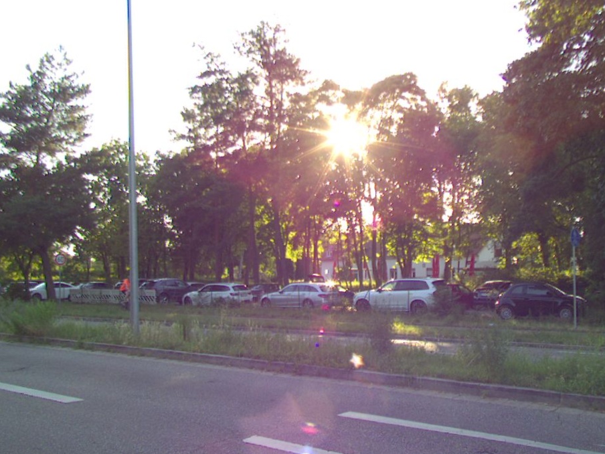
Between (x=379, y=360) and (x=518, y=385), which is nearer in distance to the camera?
(x=518, y=385)

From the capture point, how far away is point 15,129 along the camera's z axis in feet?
132

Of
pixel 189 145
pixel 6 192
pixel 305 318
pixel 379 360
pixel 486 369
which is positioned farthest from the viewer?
pixel 189 145

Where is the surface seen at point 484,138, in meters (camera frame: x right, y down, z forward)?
(11.33, -5.34, 41.53)

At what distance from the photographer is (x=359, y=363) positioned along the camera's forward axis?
9.48 meters

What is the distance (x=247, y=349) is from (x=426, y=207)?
33924mm

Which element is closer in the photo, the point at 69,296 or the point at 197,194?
the point at 69,296

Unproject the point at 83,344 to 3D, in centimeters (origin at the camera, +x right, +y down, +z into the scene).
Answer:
(-455, 238, 1389)

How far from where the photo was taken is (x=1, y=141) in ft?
136

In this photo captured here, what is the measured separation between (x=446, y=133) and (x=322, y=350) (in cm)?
3918

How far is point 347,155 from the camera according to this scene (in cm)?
4636

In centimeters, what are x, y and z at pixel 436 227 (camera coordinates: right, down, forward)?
(1057, 6, 5265)

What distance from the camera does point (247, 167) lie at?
5034cm

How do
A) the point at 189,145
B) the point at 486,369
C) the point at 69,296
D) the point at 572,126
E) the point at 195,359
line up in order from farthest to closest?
the point at 189,145, the point at 69,296, the point at 572,126, the point at 195,359, the point at 486,369

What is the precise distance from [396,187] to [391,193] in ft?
3.29

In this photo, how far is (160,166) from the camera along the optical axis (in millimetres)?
57095

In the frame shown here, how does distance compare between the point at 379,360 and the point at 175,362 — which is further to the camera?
the point at 175,362

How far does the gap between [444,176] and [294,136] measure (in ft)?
40.9

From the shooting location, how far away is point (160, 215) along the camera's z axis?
196ft

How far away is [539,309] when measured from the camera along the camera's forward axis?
25104mm

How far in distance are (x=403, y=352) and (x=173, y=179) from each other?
51375 millimetres

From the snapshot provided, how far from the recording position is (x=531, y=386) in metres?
7.73

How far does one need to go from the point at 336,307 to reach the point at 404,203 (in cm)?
1448
